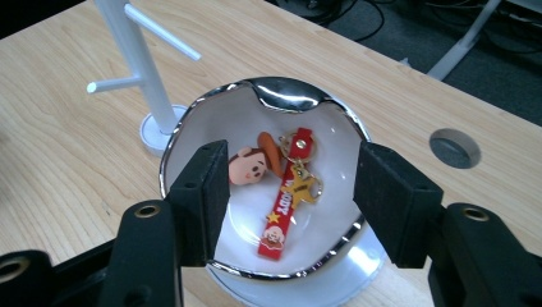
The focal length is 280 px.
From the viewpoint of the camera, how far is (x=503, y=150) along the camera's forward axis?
0.280 metres

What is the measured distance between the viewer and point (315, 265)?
0.148m

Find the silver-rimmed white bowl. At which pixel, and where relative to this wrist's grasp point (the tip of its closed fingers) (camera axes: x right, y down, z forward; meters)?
(211, 120), offset (-0.050, -0.032, 0.085)

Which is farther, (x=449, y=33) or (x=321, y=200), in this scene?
(x=449, y=33)

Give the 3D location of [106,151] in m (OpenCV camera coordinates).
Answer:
(-0.166, -0.003, 0.281)

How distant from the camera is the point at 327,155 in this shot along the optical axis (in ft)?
0.728

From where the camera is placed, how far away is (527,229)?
23.6cm

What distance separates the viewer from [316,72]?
1.124ft

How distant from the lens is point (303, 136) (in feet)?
0.749

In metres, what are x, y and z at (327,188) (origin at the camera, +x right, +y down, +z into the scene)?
(0.045, 0.027, 0.217)

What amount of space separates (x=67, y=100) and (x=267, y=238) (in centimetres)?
28.9

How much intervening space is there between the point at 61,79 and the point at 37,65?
0.162 feet

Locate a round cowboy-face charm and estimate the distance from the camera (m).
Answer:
(249, 165), 0.214 m

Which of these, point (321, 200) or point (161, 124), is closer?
point (321, 200)

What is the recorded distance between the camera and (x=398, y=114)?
305mm

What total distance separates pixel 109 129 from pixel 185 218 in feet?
0.907

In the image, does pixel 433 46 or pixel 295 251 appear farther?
pixel 433 46

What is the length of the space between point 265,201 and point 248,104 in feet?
0.264

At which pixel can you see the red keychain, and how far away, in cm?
(285,192), 22.2 cm

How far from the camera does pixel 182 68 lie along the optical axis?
349 millimetres
